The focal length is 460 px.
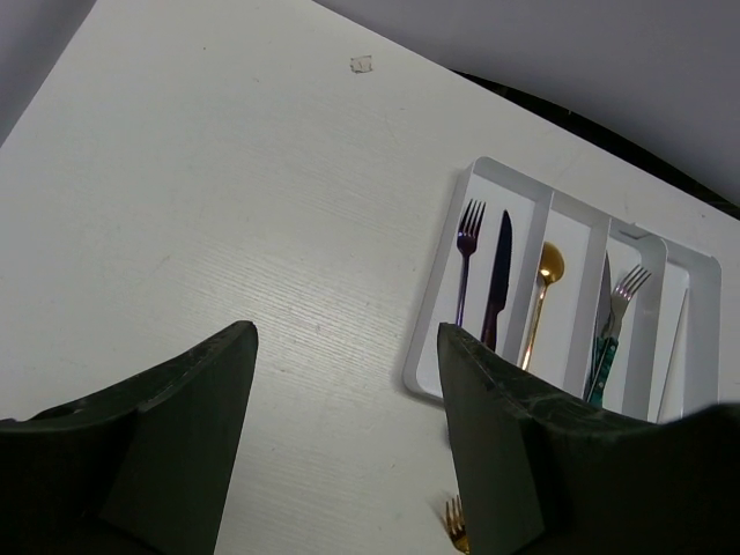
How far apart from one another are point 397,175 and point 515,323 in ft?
0.678

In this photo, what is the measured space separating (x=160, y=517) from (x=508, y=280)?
0.465 m

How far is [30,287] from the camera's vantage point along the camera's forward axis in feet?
1.251

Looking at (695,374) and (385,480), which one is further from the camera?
(695,374)

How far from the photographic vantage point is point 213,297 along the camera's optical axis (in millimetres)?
420

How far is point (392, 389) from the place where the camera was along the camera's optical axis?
0.446 m

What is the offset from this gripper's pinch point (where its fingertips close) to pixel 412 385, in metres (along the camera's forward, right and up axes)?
(0.288, 0.054, -0.083)

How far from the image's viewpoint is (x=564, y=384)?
49.6 centimetres

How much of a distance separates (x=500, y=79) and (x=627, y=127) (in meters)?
0.180

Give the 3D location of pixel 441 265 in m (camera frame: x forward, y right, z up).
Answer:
(0.469, 0.082, 0.017)

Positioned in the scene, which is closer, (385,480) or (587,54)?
(385,480)

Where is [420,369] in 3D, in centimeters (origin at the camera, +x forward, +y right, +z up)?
(45.5, 5.9, -8.8)

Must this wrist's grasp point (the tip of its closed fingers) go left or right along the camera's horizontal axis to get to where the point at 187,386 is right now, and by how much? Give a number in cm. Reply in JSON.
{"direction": "left", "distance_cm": 3.1}

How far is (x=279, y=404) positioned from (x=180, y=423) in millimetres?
336

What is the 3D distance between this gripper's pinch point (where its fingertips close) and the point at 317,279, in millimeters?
304

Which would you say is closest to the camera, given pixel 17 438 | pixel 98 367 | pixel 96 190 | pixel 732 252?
pixel 17 438

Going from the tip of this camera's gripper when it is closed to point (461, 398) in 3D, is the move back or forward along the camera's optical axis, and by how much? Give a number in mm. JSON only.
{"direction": "back", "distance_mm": 35}

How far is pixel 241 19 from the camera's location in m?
0.491

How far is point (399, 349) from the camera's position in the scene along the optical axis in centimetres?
45.7

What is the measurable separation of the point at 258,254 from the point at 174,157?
0.411 ft

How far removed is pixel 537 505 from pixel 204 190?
1.418ft

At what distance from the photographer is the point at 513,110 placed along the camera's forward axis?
565 millimetres

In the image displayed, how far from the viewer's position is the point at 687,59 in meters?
0.467

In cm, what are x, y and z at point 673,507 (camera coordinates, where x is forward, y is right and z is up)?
(4.2, 2.9, -2.1)

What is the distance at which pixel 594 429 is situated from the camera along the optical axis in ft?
0.205

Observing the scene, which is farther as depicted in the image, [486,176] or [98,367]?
[486,176]

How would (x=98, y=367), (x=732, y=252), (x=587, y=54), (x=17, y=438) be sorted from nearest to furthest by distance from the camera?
1. (x=17, y=438)
2. (x=98, y=367)
3. (x=587, y=54)
4. (x=732, y=252)
